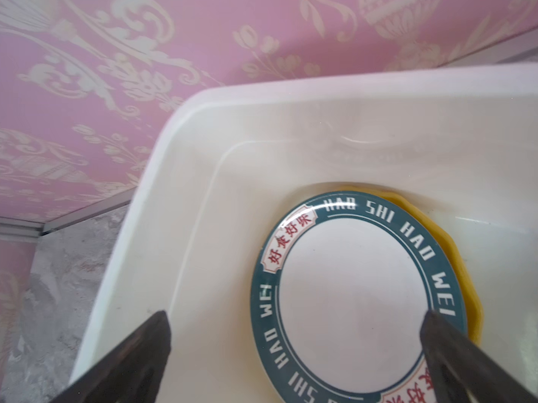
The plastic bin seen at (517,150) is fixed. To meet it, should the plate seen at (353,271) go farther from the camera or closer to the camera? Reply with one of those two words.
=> Closer
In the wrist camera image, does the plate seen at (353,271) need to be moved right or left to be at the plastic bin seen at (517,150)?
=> Right
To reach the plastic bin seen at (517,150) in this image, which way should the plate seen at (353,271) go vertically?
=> Up
